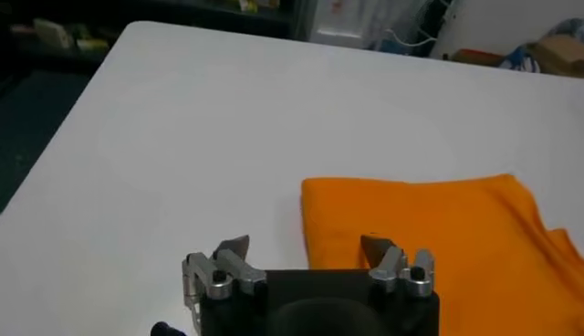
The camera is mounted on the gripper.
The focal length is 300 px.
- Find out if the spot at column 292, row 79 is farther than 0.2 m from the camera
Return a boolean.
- True
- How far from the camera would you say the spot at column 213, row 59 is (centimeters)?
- It's about 46.2 cm away.
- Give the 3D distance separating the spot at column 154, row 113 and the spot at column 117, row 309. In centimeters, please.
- Close to 22.4 cm.
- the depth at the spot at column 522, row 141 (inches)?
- Looks like 18.1 in.
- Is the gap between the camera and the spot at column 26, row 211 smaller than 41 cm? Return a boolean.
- True
